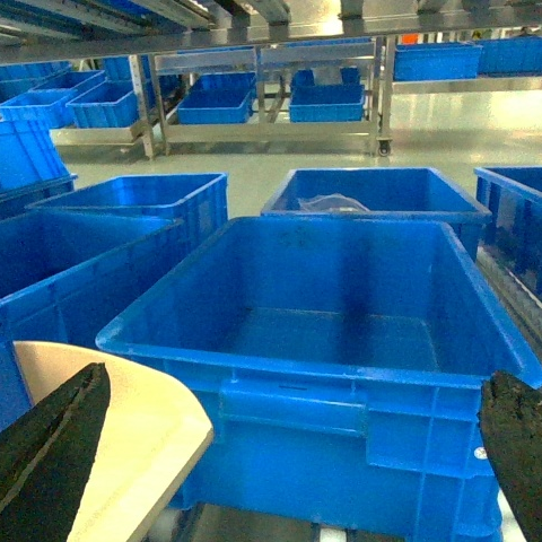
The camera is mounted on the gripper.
the beige plastic scoop tray lateral position vs fingertips = 6.7 centimetres to the left
the beige plastic scoop tray distance from lens = 27.8 centimetres
